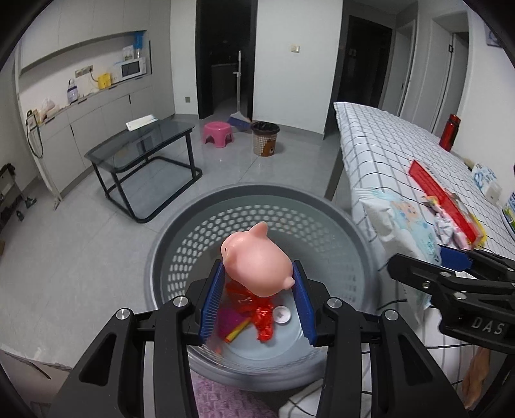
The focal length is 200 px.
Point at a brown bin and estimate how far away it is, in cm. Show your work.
Location: (265, 138)
Edges: (252, 137), (276, 141)
Size in the image = √((276 - 252)² + (141 - 137)²) = 24 px
True size ≈ 21.5 cm
Depth = focal length × true size / size in the image = 200 × 21.5 / 24 = 179.2 cm
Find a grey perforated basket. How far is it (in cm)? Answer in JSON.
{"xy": [180, 238], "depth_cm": 25.1}
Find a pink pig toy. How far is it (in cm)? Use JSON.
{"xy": [257, 260], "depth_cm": 10.8}
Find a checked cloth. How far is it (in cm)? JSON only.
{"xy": [380, 141], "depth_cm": 42.0}
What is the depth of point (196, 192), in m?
1.381
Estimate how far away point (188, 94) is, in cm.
231.0
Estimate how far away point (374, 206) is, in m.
0.121
